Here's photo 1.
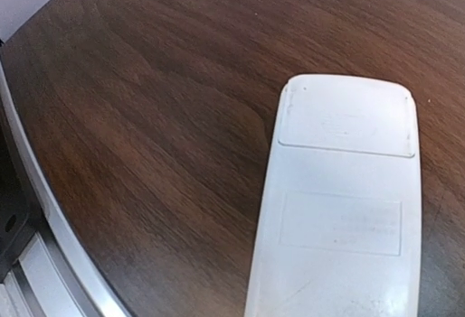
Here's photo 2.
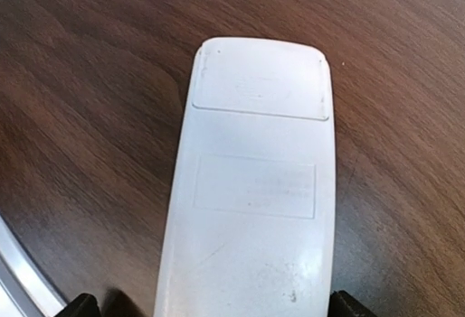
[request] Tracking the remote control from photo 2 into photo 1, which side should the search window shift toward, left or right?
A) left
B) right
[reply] B
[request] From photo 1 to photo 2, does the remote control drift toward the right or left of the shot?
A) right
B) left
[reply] B
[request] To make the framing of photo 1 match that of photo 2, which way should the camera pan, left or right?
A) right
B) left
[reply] A
